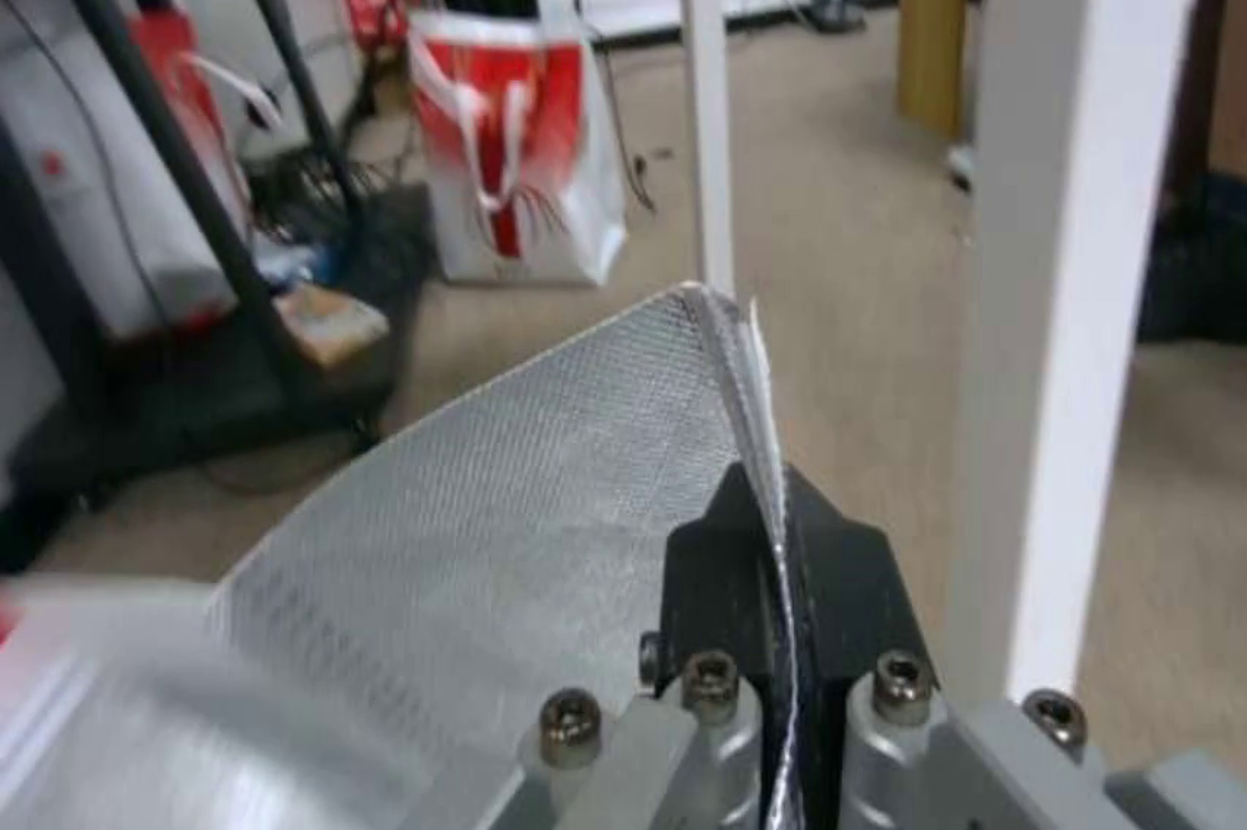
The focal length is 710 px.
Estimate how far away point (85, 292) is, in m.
0.835
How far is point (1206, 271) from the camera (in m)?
0.890
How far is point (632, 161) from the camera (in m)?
1.661
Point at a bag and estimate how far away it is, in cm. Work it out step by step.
Position in the image: (509, 95)
Opposite edges: (427, 160), (614, 133)
Size in the image = sqrt((614 - 427)**2 + (160 - 133)**2) = 189 px
Actual size ~ 30.6 cm
Depth = focal length * actual size / size in the image = 710 * 30.6 / 189 = 115.0 cm
